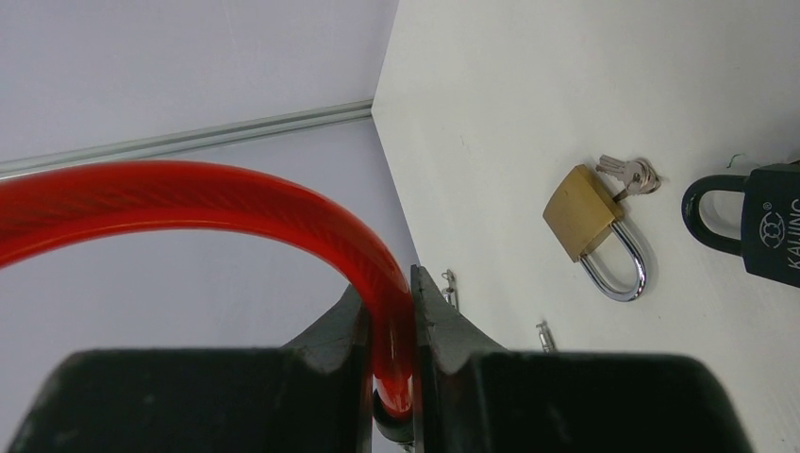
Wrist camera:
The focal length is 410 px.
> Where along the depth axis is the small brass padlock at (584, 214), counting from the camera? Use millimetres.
307 mm
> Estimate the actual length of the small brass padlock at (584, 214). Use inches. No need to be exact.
4 in
